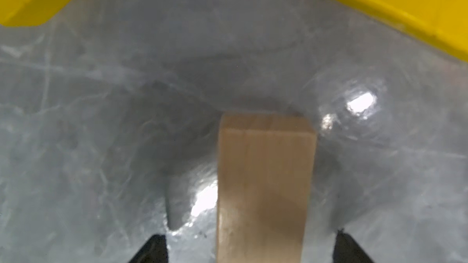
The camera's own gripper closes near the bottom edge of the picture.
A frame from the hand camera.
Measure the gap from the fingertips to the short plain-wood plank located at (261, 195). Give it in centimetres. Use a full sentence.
The short plain-wood plank located at (261, 195) sits 2.5 cm from the gripper's fingertips.
